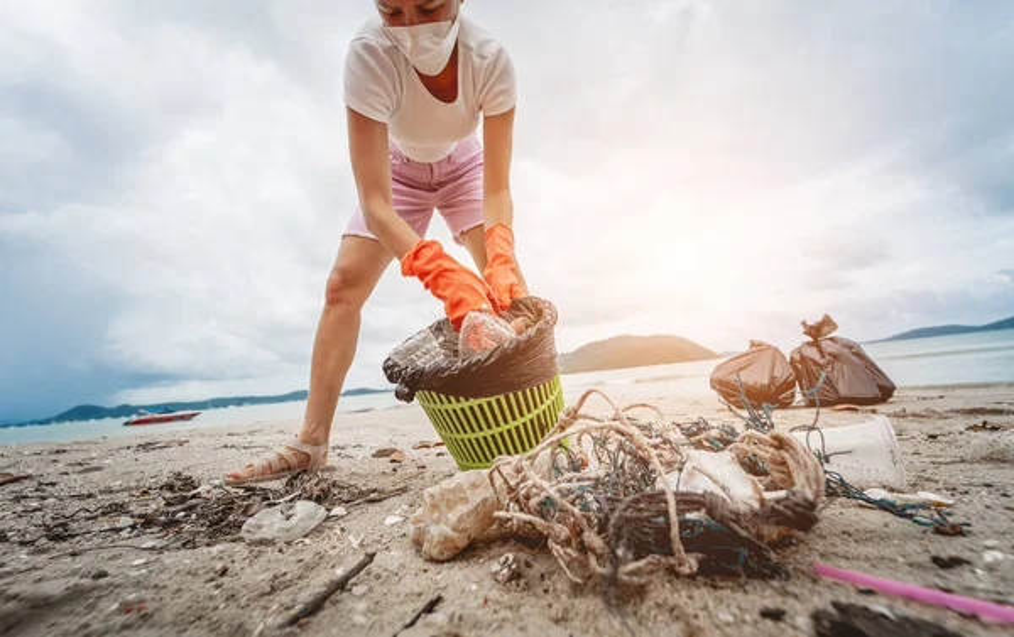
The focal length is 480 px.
> Which has the larger distance to the camera, the tangled fishing net at pixel <648, 499> or the green plastic basket at pixel <494, 421>? Reply in plain English.
That's the green plastic basket.
> How distant is the tangled fishing net at pixel <648, 499> from the brown sandal at pixel <284, 460>? No need to be exact. Reply in plain English.
Just about 0.91 metres.
> distance from the green plastic basket at pixel <494, 421> to the plastic bag at pixel <480, 365>? No need to be exact. Reply in plain English.
Roughly 0.13 metres in a straight line.
